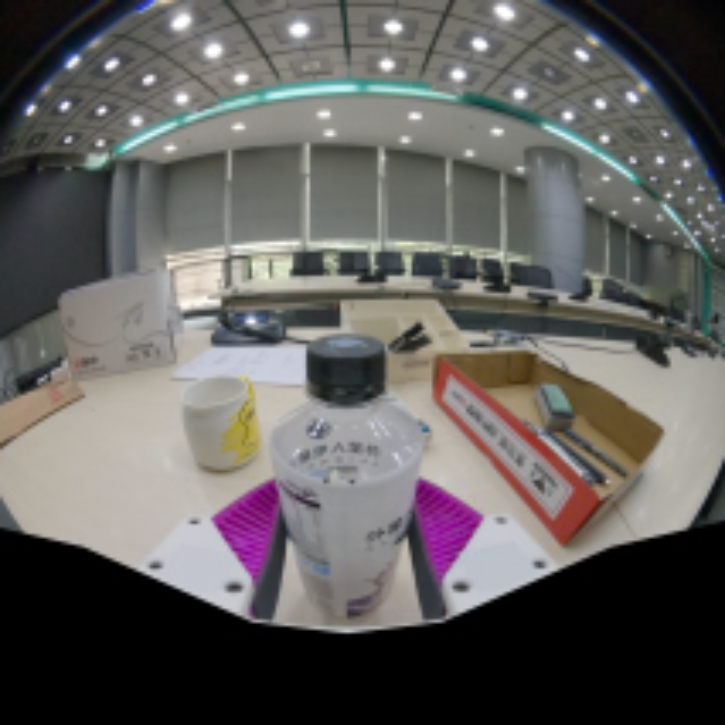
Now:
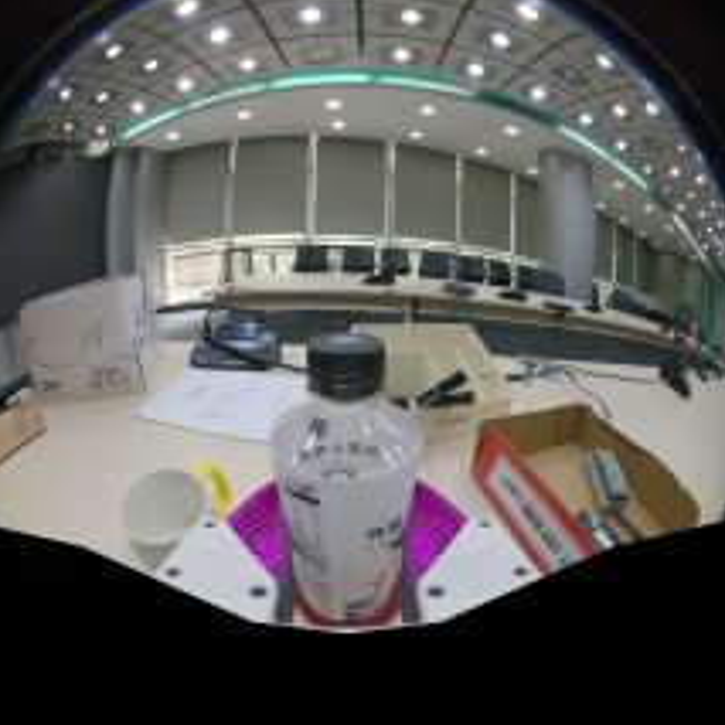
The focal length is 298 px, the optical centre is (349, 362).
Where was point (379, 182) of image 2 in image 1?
[371, 187]
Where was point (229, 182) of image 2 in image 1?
[226, 191]
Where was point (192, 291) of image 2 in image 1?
[193, 298]
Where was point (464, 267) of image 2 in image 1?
[457, 266]
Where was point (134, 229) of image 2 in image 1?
[135, 240]
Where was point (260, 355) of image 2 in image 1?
[269, 332]
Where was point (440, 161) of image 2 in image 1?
[430, 165]
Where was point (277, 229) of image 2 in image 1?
[274, 236]
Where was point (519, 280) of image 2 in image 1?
[511, 277]
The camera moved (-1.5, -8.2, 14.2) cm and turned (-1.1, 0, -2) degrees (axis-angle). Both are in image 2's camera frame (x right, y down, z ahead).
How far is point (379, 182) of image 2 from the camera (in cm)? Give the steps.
Same point in image 1: (371, 187)
Lens distortion: too large to triangulate
Depth ≈ 441.8 cm
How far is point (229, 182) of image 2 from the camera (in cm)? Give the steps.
Same point in image 1: (226, 191)
Lens distortion: too large to triangulate
Depth ≈ 400.5 cm
